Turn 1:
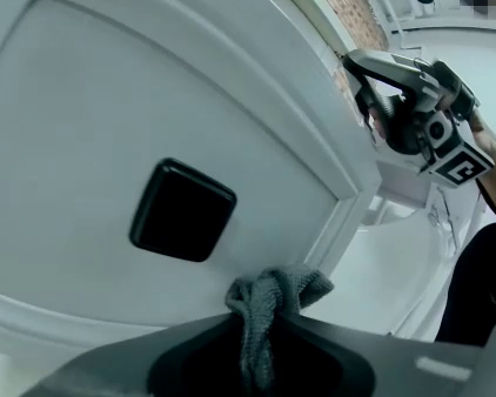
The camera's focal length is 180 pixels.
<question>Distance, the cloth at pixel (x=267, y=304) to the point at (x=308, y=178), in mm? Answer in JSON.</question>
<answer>{"estimate_mm": 81}</answer>
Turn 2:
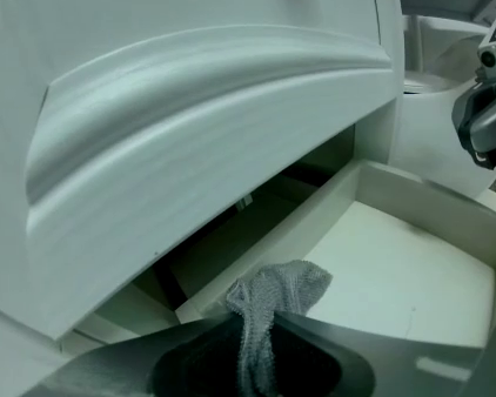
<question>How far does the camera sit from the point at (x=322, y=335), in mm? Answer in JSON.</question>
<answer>{"estimate_mm": 61}</answer>
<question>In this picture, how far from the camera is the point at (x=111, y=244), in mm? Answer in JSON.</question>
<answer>{"estimate_mm": 34}</answer>
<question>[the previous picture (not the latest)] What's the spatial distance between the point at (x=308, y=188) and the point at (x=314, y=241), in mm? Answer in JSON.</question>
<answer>{"estimate_mm": 45}</answer>
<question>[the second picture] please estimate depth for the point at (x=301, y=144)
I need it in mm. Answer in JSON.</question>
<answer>{"estimate_mm": 69}</answer>
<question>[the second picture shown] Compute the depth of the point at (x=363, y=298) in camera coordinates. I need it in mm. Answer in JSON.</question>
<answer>{"estimate_mm": 130}</answer>
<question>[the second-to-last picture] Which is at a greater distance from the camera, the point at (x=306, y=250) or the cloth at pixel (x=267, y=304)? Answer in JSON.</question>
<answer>{"estimate": "point at (x=306, y=250)"}</answer>
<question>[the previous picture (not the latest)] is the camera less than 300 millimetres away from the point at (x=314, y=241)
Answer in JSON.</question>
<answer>{"estimate": true}</answer>
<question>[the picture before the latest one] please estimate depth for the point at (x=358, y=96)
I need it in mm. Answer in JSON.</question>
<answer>{"estimate_mm": 167}</answer>
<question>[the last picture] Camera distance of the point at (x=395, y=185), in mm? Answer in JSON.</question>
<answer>{"estimate_mm": 180}</answer>
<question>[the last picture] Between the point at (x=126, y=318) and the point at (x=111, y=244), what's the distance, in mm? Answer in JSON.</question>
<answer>{"estimate_mm": 57}</answer>
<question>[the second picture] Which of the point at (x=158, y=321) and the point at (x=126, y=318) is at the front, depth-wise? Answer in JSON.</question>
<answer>{"estimate": "point at (x=126, y=318)"}</answer>
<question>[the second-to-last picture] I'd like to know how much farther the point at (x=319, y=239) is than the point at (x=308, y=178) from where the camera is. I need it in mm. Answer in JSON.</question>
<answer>{"estimate_mm": 21}</answer>
